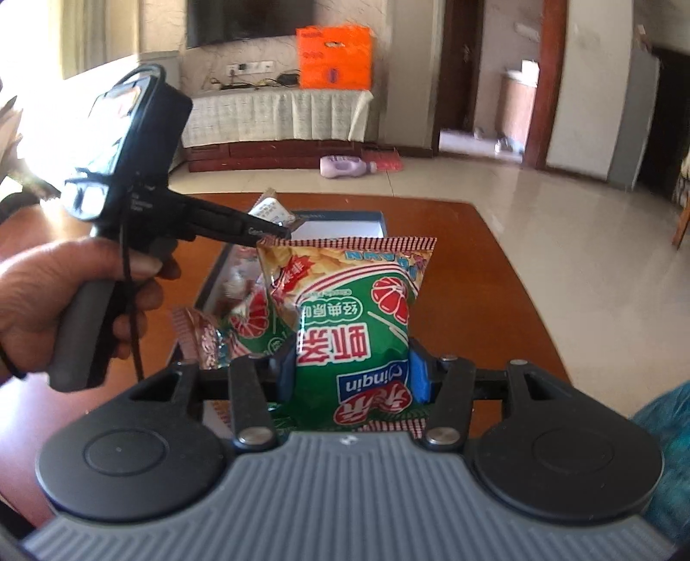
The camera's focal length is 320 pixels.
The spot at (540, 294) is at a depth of 1.02 metres.
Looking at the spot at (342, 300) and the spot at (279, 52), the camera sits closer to the spot at (342, 300).
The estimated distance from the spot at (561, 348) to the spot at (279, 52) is 2.27 metres.
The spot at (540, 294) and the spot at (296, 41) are 2.06 metres apart.
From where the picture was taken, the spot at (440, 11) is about 1.53 metres away.
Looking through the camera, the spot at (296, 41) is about 1.73 metres away.
